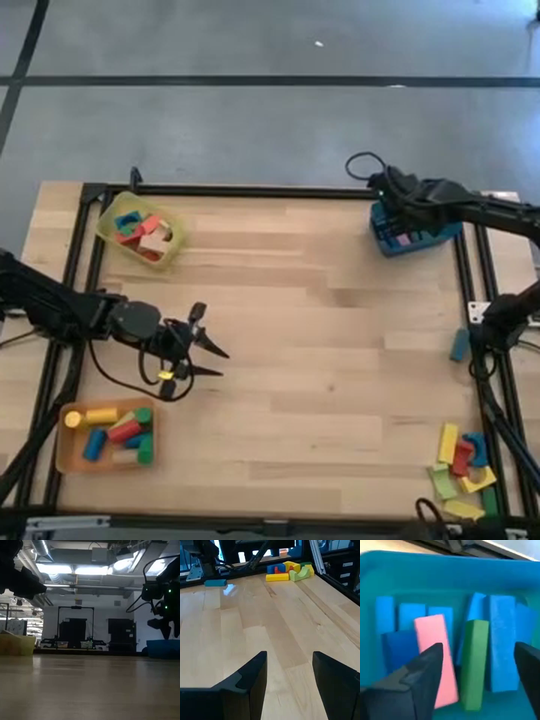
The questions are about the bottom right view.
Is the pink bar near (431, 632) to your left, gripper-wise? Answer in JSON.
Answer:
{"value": true}
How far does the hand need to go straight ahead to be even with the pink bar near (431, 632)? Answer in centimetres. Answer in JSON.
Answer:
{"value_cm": 4.0}
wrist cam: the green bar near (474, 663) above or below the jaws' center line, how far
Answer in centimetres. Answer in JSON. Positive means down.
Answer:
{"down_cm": 2.7}
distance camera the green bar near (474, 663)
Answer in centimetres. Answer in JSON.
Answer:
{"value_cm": 14.7}
